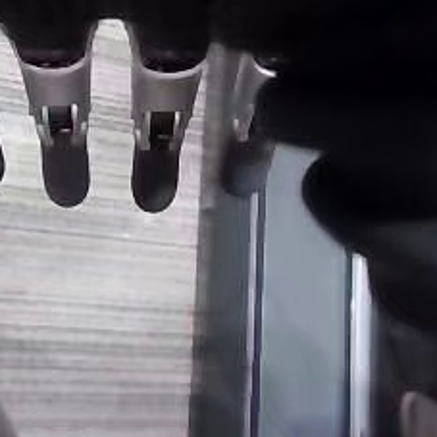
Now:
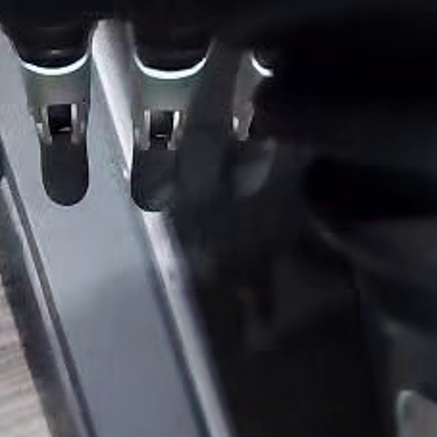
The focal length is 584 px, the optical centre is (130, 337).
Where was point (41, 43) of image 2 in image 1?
on the gripper
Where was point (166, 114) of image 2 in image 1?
on the gripper
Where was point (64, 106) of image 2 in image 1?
on the gripper
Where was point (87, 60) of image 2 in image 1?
on the gripper
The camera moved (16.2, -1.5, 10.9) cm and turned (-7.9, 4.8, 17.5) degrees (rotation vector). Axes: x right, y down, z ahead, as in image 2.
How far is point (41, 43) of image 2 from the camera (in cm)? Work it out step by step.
Match in image 1: it moves with the camera, so can't triangulate
Depth ≈ 10.4 cm
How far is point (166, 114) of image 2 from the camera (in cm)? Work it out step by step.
Match in image 1: it moves with the camera, so can't triangulate
Depth ≈ 14.4 cm
